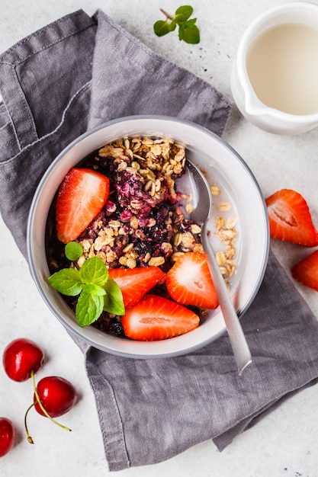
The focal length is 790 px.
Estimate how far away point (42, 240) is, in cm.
44.0
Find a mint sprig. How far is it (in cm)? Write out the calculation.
Location: (89, 290)
Edge pixels: (60, 270), (123, 314)
Apparent span = √((123 − 60)² + (314 − 270)²) = 77 px
True span ≈ 4.2 cm
Distance = focal length × true span ÷ apparent span = 790 × 4.2 ÷ 77 = 43.1 cm
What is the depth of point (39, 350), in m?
0.484
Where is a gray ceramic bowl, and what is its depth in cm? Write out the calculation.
Location: (215, 173)
Edge pixels: (32, 273), (258, 191)
Apparent span = √((258 − 32)² + (273 − 191)²) = 240 px
True span ≈ 13.4 cm
Distance = focal length × true span ÷ apparent span = 790 × 13.4 ÷ 240 = 44.1 cm
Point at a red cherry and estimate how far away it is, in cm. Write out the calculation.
Location: (55, 396)
Edge pixels: (33, 401), (75, 392)
Apparent span = √((75 − 33)² + (401 − 392)²) = 43 px
True span ≈ 2.6 cm
Distance = focal length × true span ÷ apparent span = 790 × 2.6 ÷ 43 = 47.8 cm
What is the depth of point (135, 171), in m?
0.434
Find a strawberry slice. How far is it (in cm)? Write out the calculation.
Location: (158, 319)
Edge pixels: (122, 321), (198, 318)
Apparent span = √((198 − 122)² + (321 − 318)²) = 76 px
True span ≈ 4.3 cm
Distance = focal length × true span ÷ apparent span = 790 × 4.3 ÷ 76 = 44.7 cm
